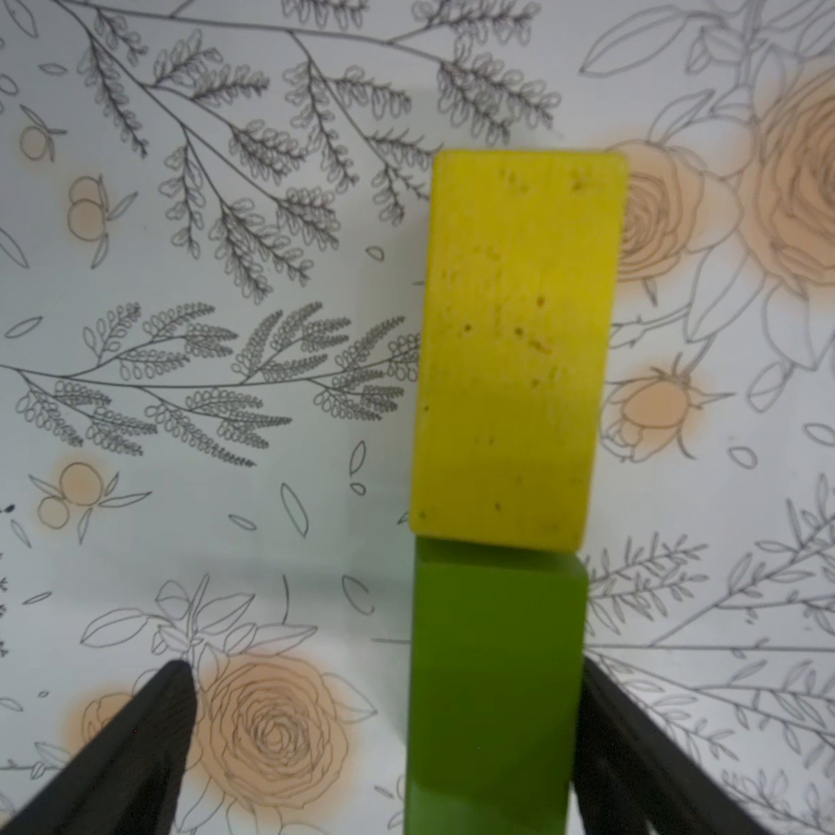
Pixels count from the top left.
**What left-right and up-down translation of the end effector aligns it with the yellow block at pixel 515,346, leaving depth alone? A rough figure will do. Say it as you would aloud.**
two centimetres right; six centimetres up

**Left or right: which way must the jaws travel to line up with the green block at pixel 494,686?**
right

**how far in front of the tool tip is the yellow block at pixel 515,346, along the approach
A rough figure will do. Say it as you would aloud.**
one centimetre

**How far into the scene is the green block at pixel 494,686, counting from the camera? A rough figure will do. Say it as you would aloud.**
eight centimetres

